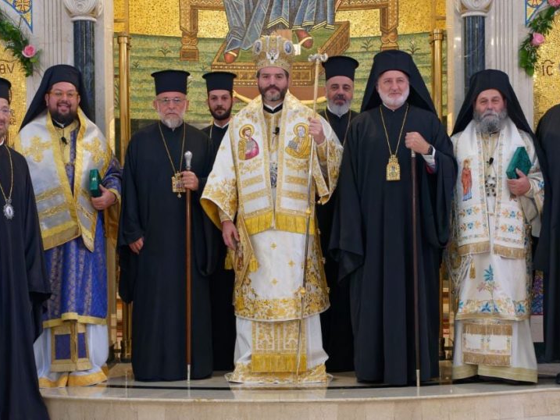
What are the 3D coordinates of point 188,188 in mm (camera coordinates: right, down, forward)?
(-649, -153, 7533)

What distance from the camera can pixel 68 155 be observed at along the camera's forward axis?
7599 mm

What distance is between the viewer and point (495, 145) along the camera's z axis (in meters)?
7.39

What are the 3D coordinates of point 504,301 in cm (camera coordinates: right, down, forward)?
(153, 62, 718)

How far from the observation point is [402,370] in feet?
23.4

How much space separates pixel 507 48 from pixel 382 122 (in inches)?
62.3

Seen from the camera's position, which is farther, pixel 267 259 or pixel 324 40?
pixel 324 40

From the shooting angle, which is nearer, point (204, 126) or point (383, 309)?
point (383, 309)

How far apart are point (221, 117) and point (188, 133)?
53 centimetres

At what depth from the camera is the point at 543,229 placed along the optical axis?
7332 mm

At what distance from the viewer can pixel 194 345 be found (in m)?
7.62

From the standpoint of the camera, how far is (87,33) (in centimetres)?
844

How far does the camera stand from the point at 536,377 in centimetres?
730

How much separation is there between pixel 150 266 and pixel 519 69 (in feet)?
10.8

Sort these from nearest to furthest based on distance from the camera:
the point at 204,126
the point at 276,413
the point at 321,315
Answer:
the point at 276,413, the point at 321,315, the point at 204,126

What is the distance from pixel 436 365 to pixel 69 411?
2.51 metres

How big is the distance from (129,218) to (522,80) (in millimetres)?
3287

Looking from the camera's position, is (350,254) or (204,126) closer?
(350,254)

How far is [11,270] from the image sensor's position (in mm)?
6659

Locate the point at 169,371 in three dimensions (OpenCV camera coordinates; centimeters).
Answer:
(-79, 115, 754)

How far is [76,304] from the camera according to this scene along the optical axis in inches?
293

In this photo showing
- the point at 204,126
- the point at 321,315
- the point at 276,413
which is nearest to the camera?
the point at 276,413

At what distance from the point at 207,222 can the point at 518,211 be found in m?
2.21
